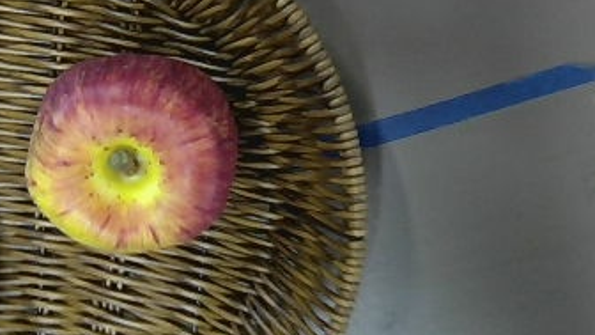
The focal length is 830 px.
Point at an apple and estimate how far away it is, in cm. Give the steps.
Position in the image: (133, 146)
Edges: (29, 153), (236, 153)
Apparent size = 236 − 29 = 207 px
True size ≈ 7.0 cm
Depth = focal length × true size ÷ apparent size = 830 × 7.0 ÷ 207 = 28.1 cm
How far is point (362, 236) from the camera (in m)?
0.31
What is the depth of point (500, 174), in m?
0.34
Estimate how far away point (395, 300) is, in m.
0.35
